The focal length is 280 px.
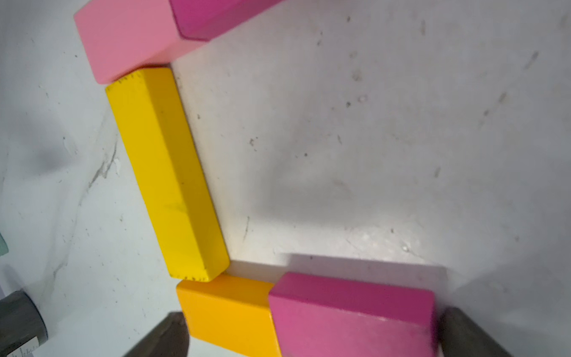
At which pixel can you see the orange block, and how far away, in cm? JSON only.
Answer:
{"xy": [231, 322], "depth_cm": 13.4}

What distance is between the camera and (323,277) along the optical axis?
11.7cm

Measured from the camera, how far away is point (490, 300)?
0.085 m

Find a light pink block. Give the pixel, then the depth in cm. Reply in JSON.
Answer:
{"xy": [125, 19], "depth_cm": 11.2}

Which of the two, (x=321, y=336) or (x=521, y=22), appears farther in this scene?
(x=321, y=336)

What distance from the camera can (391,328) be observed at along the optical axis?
0.090m

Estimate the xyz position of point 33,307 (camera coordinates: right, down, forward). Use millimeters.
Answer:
(-291, 139, 369)

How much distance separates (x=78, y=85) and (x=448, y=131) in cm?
19.3

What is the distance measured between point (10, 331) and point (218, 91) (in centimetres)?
40.4

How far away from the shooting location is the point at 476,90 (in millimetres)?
70

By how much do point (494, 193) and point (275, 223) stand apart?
3.14 inches

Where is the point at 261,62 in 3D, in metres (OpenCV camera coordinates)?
(-0.008, -0.039, 0.103)

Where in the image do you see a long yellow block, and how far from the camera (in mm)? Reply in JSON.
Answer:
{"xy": [167, 174], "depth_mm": 128}

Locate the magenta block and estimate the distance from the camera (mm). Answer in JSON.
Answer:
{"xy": [354, 333], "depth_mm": 99}

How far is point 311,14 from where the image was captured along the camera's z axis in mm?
88

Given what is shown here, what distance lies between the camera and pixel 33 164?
0.799ft

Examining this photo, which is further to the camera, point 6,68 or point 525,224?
point 6,68

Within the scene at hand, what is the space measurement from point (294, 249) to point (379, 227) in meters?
0.039

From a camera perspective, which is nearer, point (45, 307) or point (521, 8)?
point (521, 8)

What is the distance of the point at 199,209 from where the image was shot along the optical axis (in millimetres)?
134

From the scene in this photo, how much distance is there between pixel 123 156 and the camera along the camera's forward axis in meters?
0.170
